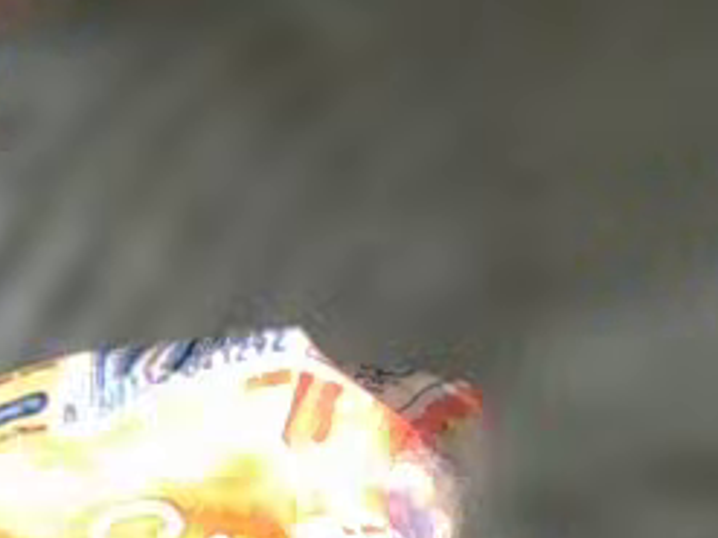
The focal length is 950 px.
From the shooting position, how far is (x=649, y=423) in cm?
21.6

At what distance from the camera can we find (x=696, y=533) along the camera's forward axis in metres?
0.216

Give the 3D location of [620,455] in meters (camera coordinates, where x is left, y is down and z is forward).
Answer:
(-0.061, 0.043, 0.216)

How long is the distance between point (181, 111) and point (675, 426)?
0.134m

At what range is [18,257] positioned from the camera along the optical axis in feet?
0.707

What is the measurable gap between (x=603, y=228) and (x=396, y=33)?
0.064 metres

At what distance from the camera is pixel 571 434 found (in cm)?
21.6

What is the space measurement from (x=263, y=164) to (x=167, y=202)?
0.023 meters

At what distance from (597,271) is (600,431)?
3.7 centimetres

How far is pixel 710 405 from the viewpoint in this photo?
0.216 metres

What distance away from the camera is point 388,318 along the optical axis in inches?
8.48

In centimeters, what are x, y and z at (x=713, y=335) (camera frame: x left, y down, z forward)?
(-8.2, 1.6, 21.5)

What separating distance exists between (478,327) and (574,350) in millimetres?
23

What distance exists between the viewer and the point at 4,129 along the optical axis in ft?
0.701

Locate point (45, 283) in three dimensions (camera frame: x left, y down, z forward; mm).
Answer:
(71, 3, 215)

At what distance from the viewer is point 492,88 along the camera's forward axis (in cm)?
21.4

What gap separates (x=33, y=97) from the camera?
0.213 m
